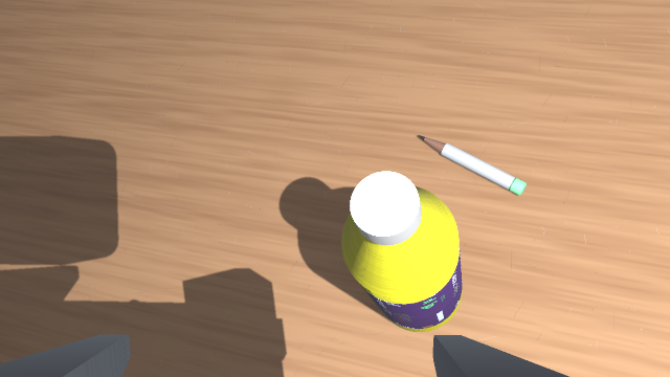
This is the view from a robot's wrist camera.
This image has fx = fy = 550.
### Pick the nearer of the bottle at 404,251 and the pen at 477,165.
the bottle

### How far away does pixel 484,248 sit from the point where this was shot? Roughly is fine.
about 390 mm

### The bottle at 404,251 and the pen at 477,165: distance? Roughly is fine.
about 175 mm

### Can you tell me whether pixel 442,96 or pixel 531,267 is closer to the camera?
pixel 531,267

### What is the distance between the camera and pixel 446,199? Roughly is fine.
about 410 mm

